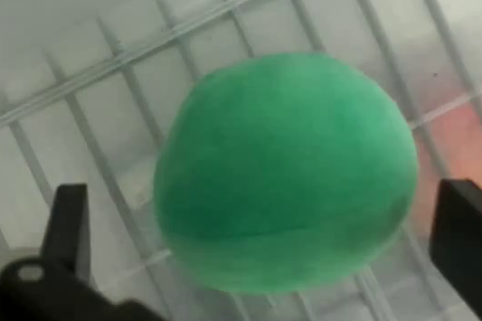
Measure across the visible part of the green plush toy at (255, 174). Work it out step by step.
Actual size ≈ 6.4 cm
Edge pixels: (153, 181), (418, 164)
Size in pixels = √((418 − 153)² + (181 − 164)²) = 266 px
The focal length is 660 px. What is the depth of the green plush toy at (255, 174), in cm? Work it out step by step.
Depth = focal length × actual size / size in pixels = 660 × 6.4 / 266 = 15.9 cm
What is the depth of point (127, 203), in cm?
20.8
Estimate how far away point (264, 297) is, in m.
0.210
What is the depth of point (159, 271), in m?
0.208
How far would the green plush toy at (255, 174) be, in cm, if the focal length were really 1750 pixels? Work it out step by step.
Depth = focal length × actual size / size in pixels = 1750 × 6.4 / 266 = 42.1 cm
